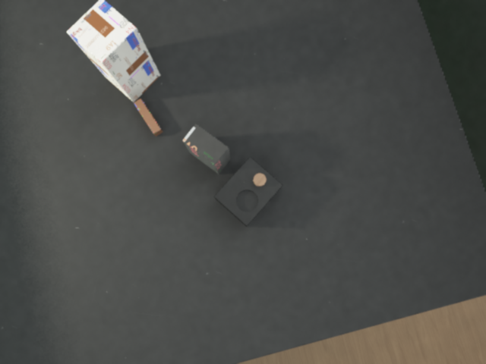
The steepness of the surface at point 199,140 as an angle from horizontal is 0 deg.
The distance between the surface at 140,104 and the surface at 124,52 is 10.1 centimeters.
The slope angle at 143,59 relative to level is 90 deg.
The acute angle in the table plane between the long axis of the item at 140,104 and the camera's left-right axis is 57 deg.
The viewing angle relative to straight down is 8 deg.
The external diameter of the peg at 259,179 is 1.7 centimeters.
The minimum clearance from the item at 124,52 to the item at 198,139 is 11.3 centimeters.
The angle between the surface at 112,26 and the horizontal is 0 deg.
